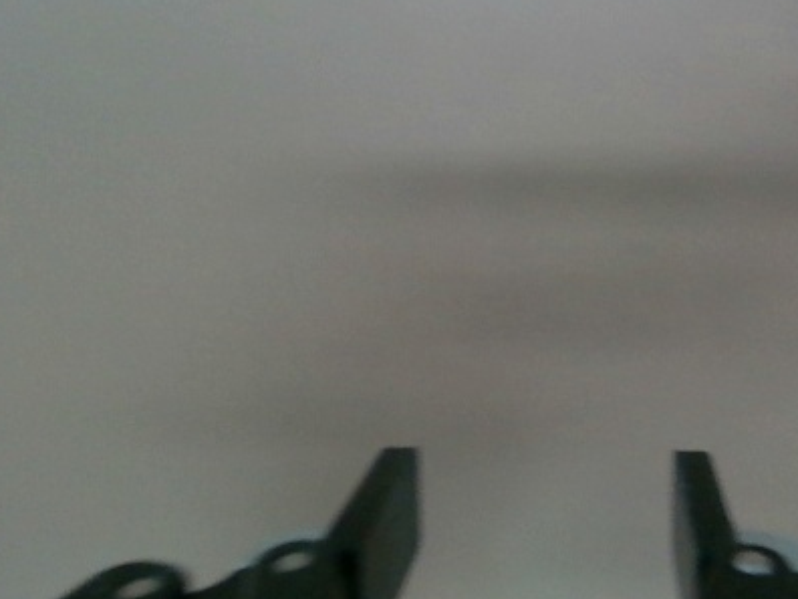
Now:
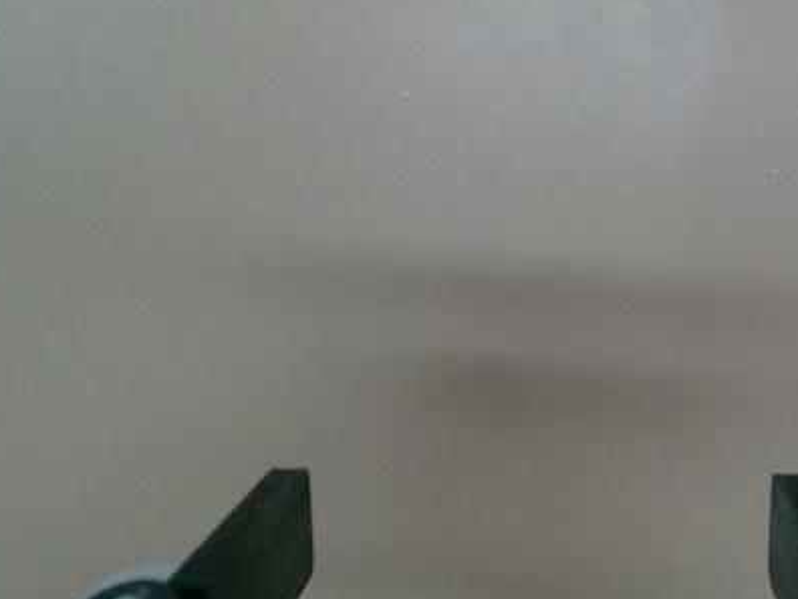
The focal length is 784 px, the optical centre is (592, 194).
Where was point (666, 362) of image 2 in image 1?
[483, 196]
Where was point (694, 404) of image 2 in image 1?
[518, 238]
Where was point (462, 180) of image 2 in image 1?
[231, 13]
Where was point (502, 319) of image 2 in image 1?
[300, 164]
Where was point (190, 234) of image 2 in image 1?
out of view
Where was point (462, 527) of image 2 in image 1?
[292, 384]
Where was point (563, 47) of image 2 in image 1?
out of view
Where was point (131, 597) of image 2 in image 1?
on the gripper
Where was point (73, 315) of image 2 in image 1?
out of view
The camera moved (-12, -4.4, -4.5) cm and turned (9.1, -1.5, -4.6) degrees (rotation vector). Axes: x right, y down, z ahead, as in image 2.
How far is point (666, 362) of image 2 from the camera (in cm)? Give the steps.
Match in image 1: (483, 196)
Lens distortion: small
Corrected for the turn = (483, 196) rotated by (-9.1, 1.5, 4.6) degrees = (498, 313)
Shift in x = 498 - 666 = -168 px
Pixels from centre = 498 - 592 = -94 px
Depth = (focal length * move right - pixels from centre * move ahead) / shift = (784 * (-12) - (-94) * (-4.5)) / (-168) = (-9408 - 423) / (-168) = -9831 / (-168) = 58.5 cm
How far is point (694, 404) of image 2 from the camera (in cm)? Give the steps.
Match in image 1: (518, 238)
Lens distortion: small
Corrected for the turn = (518, 238) rotated by (-9.1, 1.5, 4.6) degrees = (529, 359)
Shift in x = 529 - 694 = -165 px
Pixels from centre = 529 - 592 = -63 px
Depth = (focal length * move right - pixels from centre * move ahead) / shift = (784 * (-12) - (-63) * (-4.5)) / (-165) = (-9408 - 283.5) / (-165) = -9691.5 / (-165) = 58.7 cm
